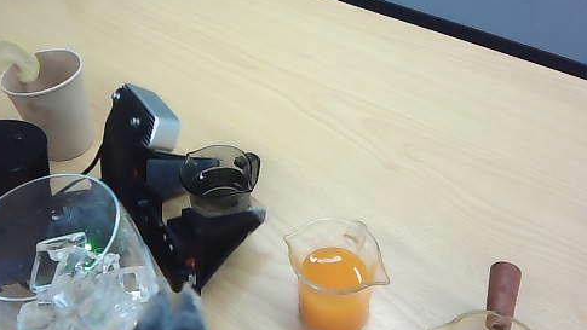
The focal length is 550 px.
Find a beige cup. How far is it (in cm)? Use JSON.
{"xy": [52, 102], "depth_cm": 50.3}
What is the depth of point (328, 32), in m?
0.696
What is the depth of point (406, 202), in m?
0.471
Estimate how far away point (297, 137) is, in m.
0.548
